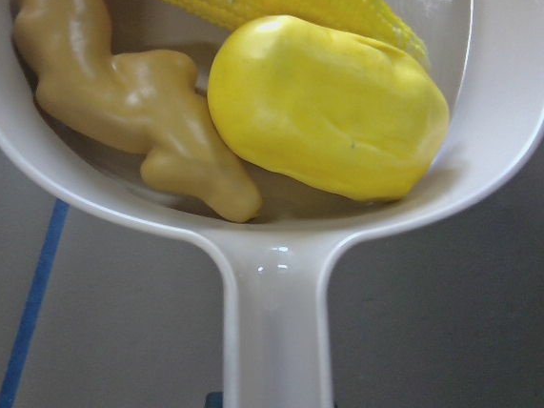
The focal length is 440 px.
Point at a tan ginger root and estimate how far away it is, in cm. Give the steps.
Position in the image: (136, 103)
Opposite edges: (97, 139), (175, 51)
Size in the image = √((175 − 97)² + (139 − 51)²) = 118 px
Real size ≈ 4.5 cm
Depth = focal length × real size / size in the image = 440 × 4.5 / 118 = 16.8 cm
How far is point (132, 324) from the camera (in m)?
0.294
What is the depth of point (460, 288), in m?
0.318
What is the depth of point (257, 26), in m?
0.151
